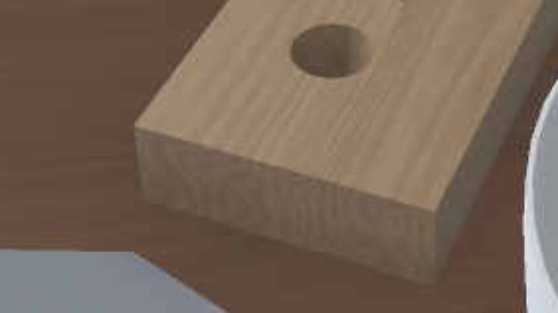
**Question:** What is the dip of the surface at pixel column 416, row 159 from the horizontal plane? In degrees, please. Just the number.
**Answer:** 0

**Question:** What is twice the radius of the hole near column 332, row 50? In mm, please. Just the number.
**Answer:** 27

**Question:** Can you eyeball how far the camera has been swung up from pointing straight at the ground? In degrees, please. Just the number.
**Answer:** 46

